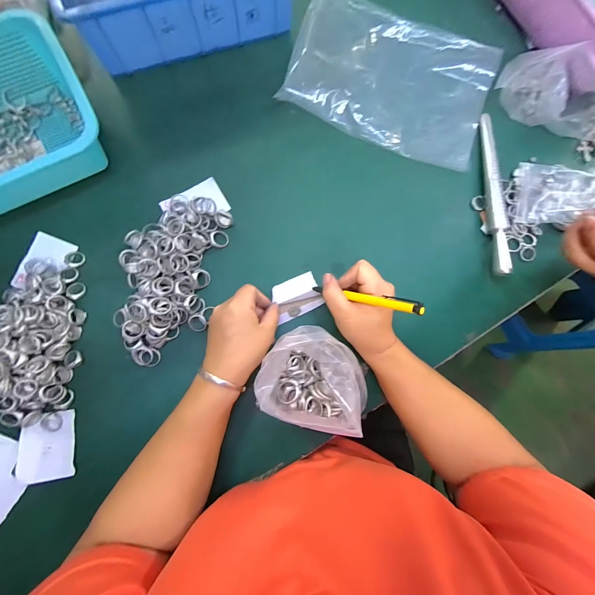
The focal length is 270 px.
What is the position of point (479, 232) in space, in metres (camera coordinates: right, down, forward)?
(0.254, -0.091, 0.372)

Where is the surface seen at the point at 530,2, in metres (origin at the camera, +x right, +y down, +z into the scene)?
(0.338, -0.429, 0.387)

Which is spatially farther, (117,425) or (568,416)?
(568,416)

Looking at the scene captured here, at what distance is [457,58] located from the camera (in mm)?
404

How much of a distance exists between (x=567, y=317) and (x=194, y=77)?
1433 mm

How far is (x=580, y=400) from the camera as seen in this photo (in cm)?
101.0

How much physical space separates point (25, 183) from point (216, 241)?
0.22 meters

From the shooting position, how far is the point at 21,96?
35.0 centimetres

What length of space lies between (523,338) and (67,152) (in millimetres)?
1233

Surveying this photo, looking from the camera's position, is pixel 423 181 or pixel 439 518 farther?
pixel 423 181

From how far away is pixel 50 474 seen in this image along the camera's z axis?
1.013ft

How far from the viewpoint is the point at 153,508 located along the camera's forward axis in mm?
238

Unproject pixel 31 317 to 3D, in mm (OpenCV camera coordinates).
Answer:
(-301, 22, 301)

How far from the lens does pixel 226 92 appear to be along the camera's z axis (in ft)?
1.26

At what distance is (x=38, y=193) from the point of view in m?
0.33

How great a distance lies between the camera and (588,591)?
0.16 m

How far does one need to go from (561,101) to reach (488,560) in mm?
536

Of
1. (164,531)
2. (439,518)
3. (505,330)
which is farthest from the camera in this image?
(505,330)

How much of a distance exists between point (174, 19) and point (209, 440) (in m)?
0.51

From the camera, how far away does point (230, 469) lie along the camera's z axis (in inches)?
12.40

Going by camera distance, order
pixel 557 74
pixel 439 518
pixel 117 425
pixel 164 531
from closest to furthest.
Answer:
pixel 439 518, pixel 164 531, pixel 117 425, pixel 557 74

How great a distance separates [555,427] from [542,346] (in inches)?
12.45

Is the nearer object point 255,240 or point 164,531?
point 164,531
